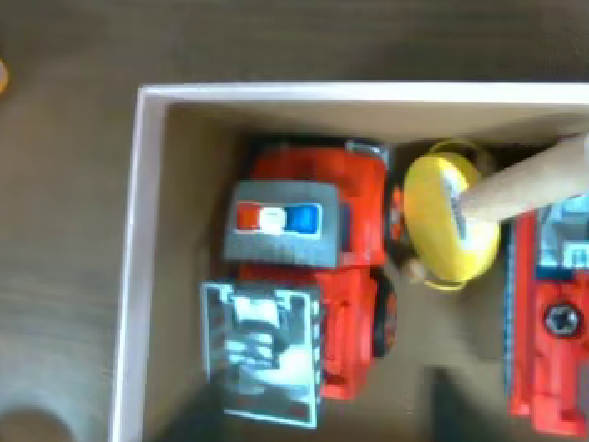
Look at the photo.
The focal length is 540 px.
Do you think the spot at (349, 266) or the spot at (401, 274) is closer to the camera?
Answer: the spot at (349, 266)
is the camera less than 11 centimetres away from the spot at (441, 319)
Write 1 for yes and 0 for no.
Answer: 0
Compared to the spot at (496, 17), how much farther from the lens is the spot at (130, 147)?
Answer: approx. 6.4 centimetres
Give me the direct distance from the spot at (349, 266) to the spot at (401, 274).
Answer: approx. 4.7 centimetres
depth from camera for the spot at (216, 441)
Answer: approx. 7.9 centimetres
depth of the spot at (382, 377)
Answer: approx. 24.4 centimetres
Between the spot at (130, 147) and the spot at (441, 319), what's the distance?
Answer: approx. 18.2 centimetres
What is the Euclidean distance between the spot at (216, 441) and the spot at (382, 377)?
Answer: approx. 17.7 centimetres
